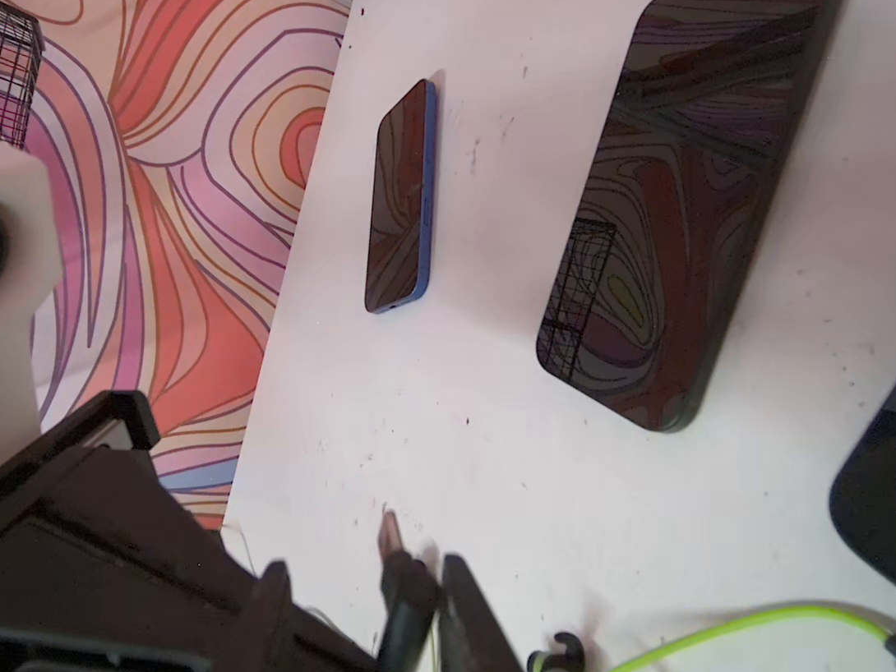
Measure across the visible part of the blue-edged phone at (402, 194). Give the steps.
True span ~ 15.2 cm
Endpoints: (395, 305), (409, 90)
Span in pixels = sqrt((409 - 395)**2 + (305 - 90)**2) = 215 px
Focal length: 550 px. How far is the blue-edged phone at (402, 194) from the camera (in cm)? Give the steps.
Depth = focal length * true span / span in pixels = 550 * 15.2 / 215 = 38.9 cm
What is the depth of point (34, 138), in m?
0.551
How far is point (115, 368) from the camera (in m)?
0.601
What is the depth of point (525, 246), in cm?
27.3
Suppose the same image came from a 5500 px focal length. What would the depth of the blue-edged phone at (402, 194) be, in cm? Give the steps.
Depth = focal length * true span / span in pixels = 5500 * 15.2 / 215 = 388.8 cm
